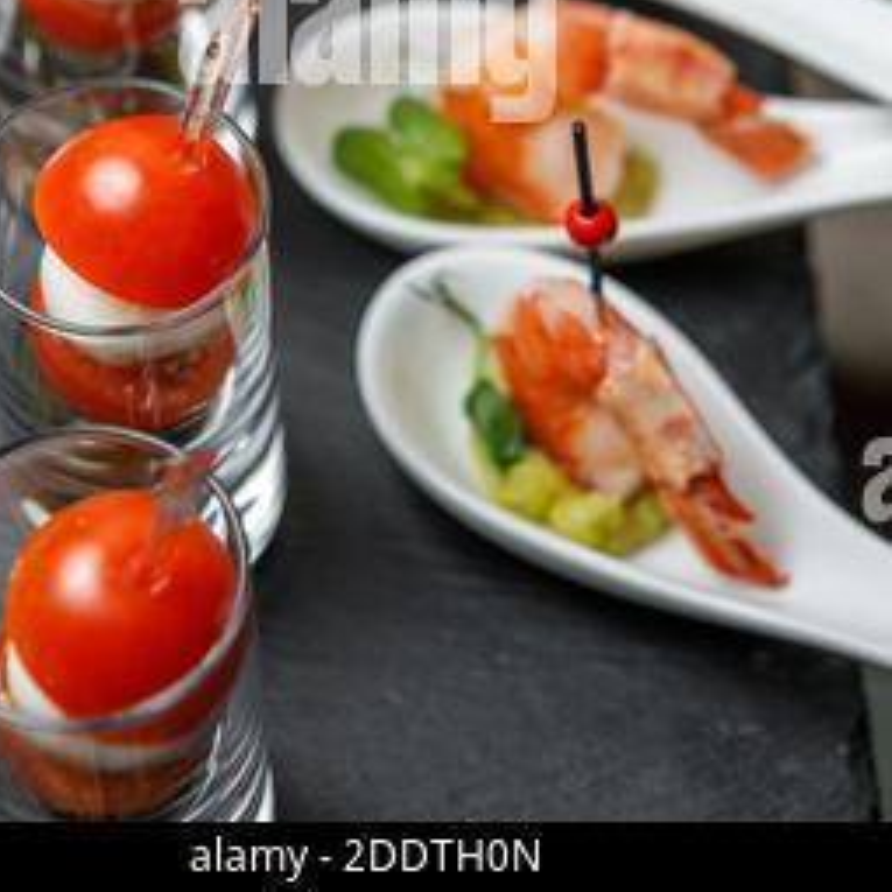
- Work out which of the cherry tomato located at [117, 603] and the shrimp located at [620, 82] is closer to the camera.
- the cherry tomato
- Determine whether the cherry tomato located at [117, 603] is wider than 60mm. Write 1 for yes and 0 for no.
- 0
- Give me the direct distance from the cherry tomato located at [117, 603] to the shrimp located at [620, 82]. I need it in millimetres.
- ~159mm
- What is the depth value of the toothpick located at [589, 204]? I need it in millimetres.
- ~642mm
